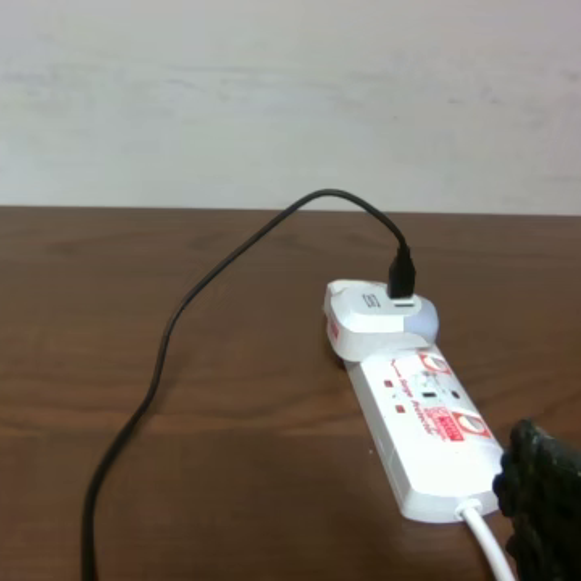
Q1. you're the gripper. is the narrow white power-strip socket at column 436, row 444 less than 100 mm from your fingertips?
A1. nope

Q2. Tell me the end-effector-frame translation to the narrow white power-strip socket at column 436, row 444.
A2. 111 mm right, 124 mm down and 151 mm forward

